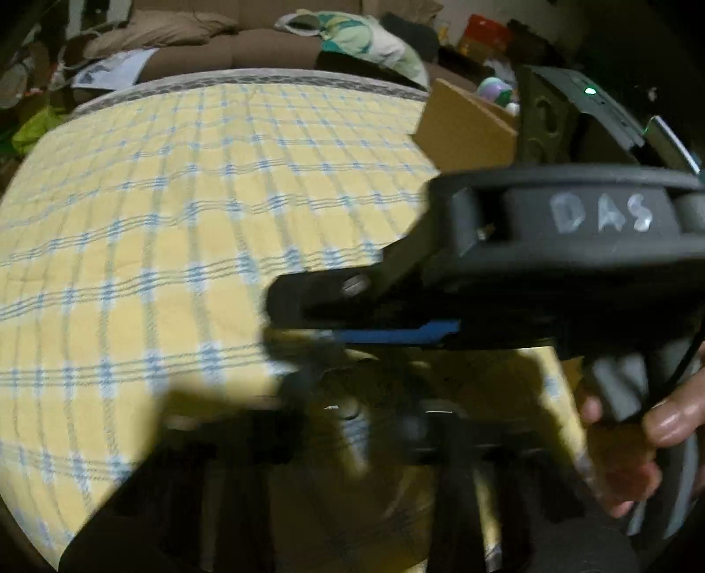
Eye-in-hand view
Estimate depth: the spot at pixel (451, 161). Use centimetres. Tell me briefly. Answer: It's roughly 24.4cm from the lens.
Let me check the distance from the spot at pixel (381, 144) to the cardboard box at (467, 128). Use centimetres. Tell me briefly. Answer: It's about 9.6cm.
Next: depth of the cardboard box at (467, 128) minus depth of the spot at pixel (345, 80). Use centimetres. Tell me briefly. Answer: Just about -19.4cm.
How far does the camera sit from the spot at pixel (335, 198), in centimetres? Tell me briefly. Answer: Depth: 19.1cm.
